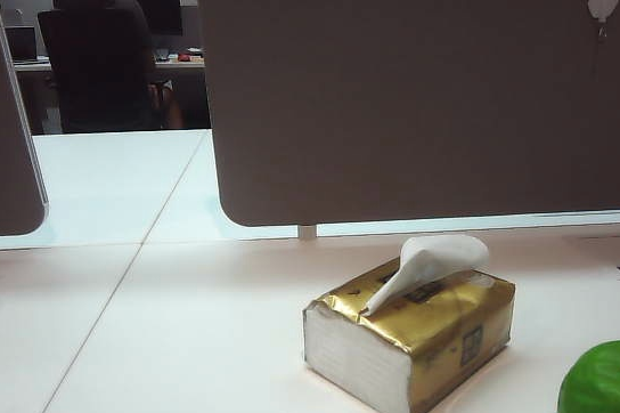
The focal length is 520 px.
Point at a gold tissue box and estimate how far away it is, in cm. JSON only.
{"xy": [401, 358], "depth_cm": 32.2}
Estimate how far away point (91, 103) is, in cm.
234.3
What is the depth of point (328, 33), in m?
0.521
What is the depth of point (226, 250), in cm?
60.9
